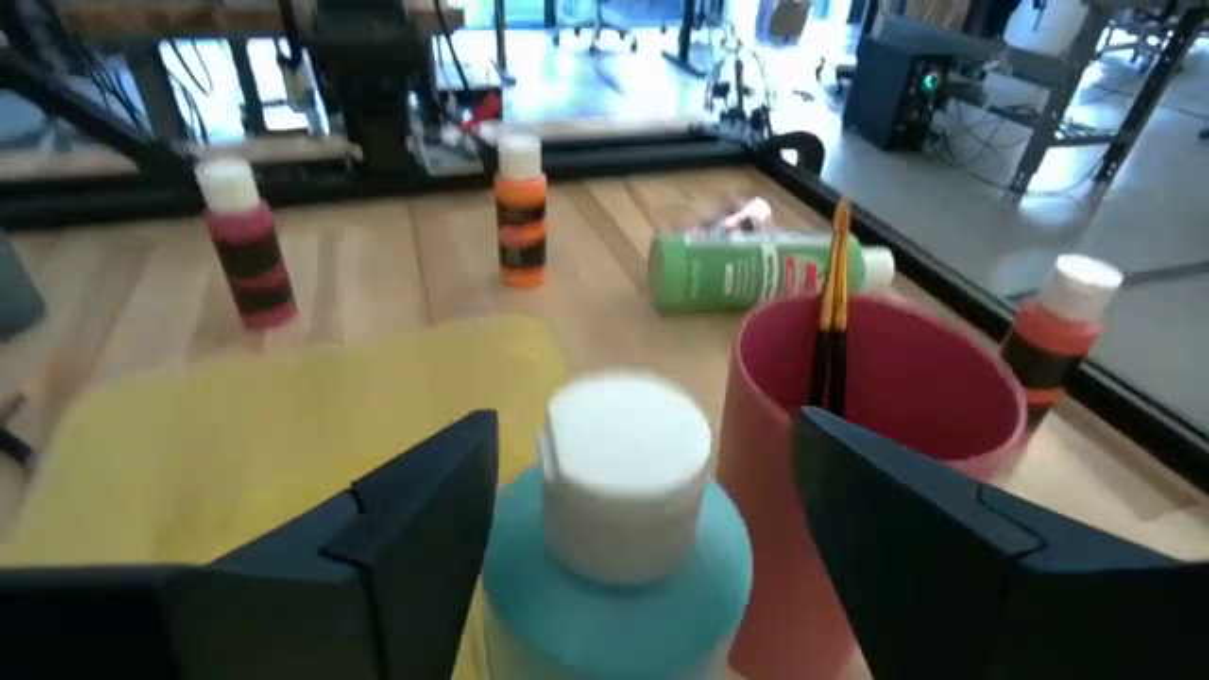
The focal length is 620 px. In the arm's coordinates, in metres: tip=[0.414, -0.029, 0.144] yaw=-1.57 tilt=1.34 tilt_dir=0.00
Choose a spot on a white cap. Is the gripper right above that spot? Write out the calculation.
White cap: at (614, 510)
Spot straight below the gripper: (660, 439)
Error right in the image ≈ -0.008 m
Error up in the image ≈ -0.023 m
Image right, in the arm's axes = (cos(yaw), sin(yaw)) = (cos(-1.57), sin(-1.57)) = (0.001, -1.000)
Image up, in the arm's axes = (-sin(yaw), cos(yaw)) = (1.000, 0.001)
Move = error right × image right + error up × image up = -0.008 × (0.001, -1.000) + (-0.023) × (1.000, 0.001) = (-0.023, 0.008) m
New position = tip + move = (0.414, -0.029) + (-0.023, 0.008) = (0.391, -0.021) m
Length of the move = √((-0.023)² + 0.008²) = 0.024 m
Lined up (within 0.02 m)? 0.024 ≥ 0.02, so no
